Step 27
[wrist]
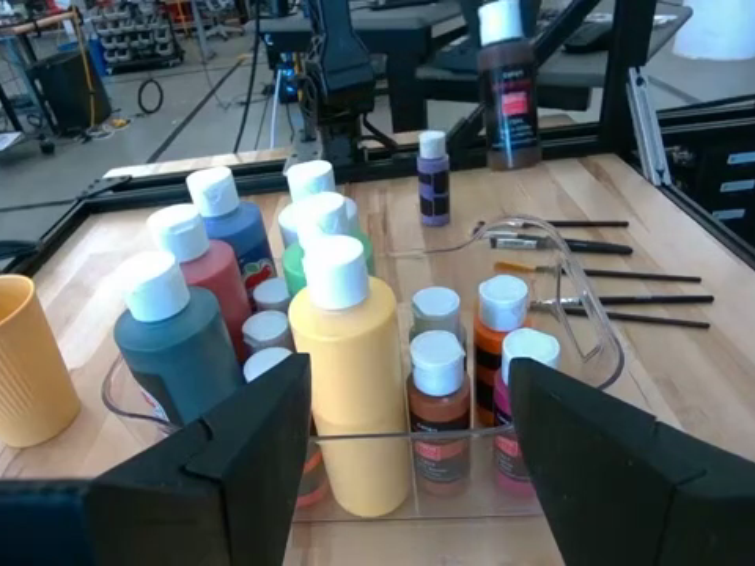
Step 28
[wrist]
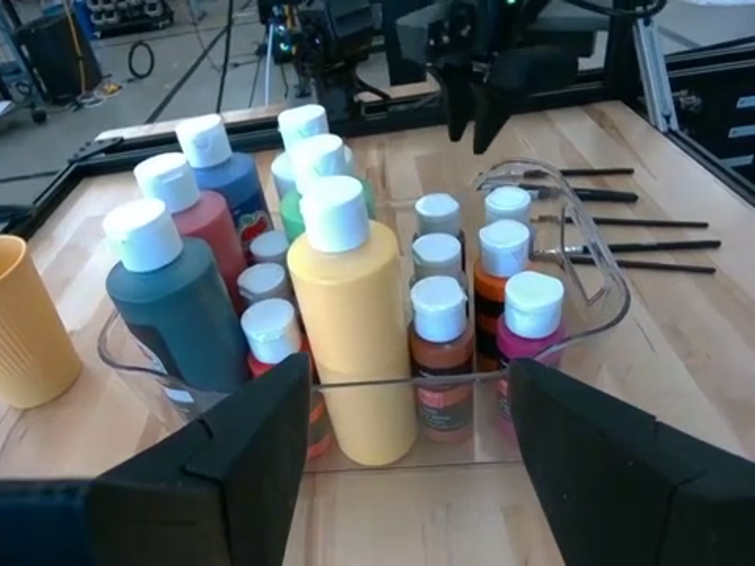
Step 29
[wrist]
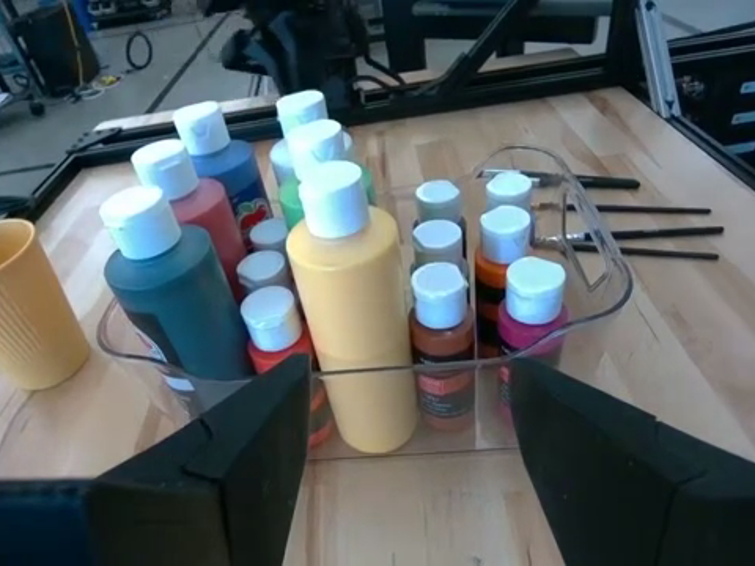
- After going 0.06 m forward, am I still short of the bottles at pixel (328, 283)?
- yes
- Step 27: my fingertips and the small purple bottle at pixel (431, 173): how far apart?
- 0.449 m away.
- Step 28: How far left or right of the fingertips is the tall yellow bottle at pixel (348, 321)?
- 0.018 m left.
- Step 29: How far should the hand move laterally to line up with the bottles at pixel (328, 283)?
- About 0.026 m left.
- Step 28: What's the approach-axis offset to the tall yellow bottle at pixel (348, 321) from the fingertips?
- It's 0.103 m.
